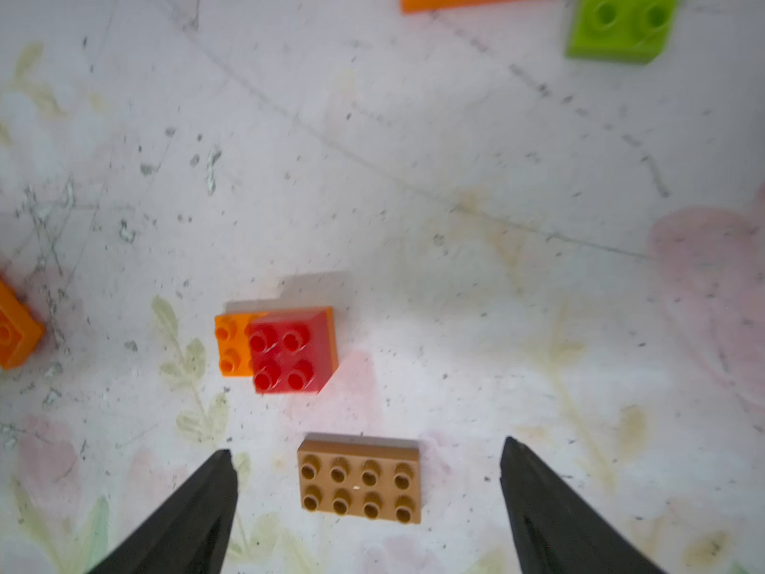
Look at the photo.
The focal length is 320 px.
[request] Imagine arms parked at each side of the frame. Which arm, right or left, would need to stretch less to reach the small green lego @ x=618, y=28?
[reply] right
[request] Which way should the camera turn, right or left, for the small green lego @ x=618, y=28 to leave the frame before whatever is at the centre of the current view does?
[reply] left
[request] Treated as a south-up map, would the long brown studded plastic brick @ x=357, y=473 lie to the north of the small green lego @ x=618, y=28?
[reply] yes
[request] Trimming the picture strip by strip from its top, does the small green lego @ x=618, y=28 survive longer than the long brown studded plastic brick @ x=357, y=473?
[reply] no
